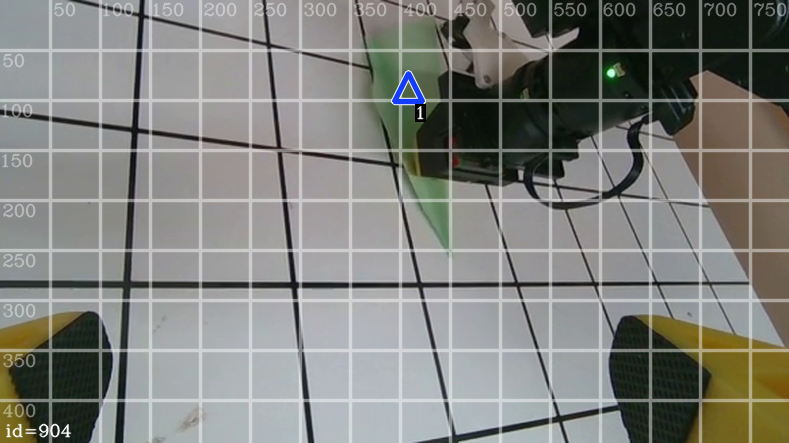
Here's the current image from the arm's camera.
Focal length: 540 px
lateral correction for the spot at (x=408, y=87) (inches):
right 2
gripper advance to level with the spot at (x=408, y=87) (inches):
16
